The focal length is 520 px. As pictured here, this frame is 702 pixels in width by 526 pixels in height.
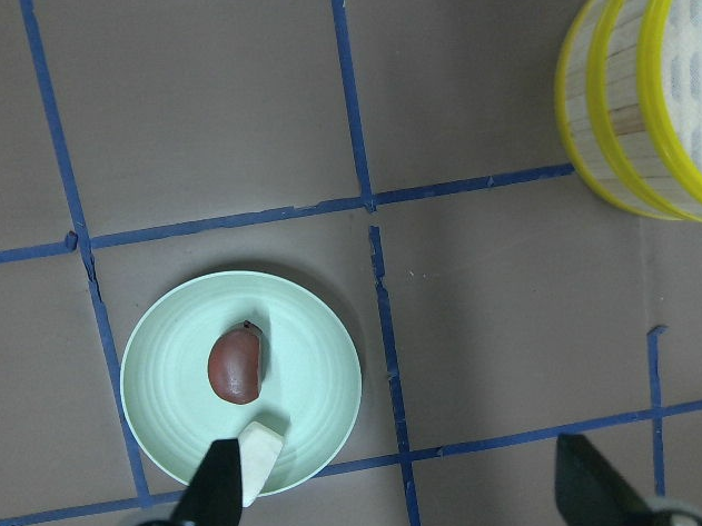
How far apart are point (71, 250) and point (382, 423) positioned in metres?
0.31

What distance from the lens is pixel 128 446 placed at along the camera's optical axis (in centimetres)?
46.4

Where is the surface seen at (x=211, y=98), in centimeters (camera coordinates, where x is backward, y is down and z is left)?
(-42.2, -13.4, 11.3)

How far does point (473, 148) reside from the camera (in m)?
0.44

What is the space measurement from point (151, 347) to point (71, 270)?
9.3 cm

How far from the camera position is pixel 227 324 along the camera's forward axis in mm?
448

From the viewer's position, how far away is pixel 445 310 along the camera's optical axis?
0.46 metres

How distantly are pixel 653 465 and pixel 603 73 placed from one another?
371 mm

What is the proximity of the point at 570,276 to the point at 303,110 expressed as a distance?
27.5 cm

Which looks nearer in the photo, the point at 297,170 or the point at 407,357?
the point at 297,170

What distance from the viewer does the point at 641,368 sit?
1.565ft

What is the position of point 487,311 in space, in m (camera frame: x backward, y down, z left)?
(-0.461, 0.044, -0.123)

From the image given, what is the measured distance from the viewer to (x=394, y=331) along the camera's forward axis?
0.46 m

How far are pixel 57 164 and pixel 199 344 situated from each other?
18.9cm

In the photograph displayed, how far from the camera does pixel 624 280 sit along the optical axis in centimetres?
46.3

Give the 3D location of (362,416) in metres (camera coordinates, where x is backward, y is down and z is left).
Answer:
(-0.471, 0.140, -0.010)

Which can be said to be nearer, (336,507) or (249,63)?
(249,63)

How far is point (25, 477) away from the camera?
1.518 ft

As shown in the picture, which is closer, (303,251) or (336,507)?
(303,251)

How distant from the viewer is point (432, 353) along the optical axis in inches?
18.30

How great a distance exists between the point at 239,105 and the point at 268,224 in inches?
3.93
